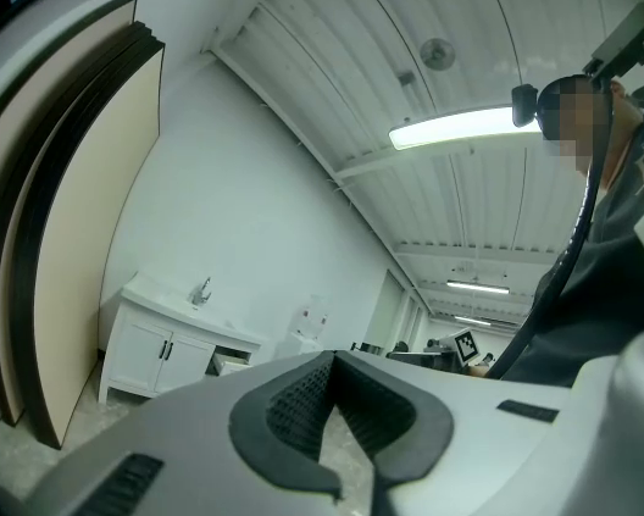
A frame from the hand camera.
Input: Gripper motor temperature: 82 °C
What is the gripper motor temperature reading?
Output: The gripper motor temperature reading is 82 °C.
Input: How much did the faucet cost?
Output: Can't tell from the photo.
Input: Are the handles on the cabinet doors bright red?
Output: No, the handles on the cabinet doors are black.
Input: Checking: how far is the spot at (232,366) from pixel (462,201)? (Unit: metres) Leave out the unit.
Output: 2.82
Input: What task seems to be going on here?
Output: A person seems to be operating or demonstrating with gripper equipment, but the exact task isn't clear.
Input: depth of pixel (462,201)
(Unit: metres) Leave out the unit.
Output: 1.87
